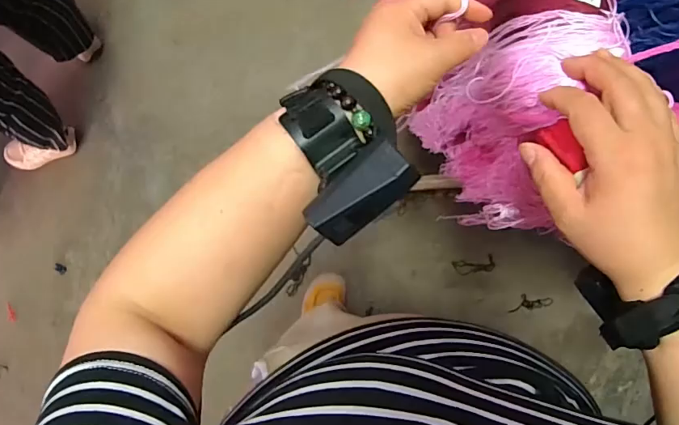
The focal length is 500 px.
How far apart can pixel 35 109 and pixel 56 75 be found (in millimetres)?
417

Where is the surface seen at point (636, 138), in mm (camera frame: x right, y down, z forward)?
(170, -41, 248)

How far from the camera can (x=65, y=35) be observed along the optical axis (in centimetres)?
102.9

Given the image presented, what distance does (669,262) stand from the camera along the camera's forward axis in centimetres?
25.1

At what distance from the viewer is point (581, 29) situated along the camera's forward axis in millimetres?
300

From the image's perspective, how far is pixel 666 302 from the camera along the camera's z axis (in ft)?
0.802

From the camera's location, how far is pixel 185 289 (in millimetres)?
291

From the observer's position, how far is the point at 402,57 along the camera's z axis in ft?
1.015

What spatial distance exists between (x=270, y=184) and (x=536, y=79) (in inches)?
7.51

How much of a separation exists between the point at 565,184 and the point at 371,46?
0.505ft

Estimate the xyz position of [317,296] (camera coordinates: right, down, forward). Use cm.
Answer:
(-5.8, 22.2, 130.4)

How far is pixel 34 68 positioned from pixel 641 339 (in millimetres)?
1609

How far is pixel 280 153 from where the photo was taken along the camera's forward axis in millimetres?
303

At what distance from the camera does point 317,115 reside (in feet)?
0.994

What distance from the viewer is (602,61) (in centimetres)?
26.9

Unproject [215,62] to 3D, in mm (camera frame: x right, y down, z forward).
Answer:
(-352, -415, 1325)
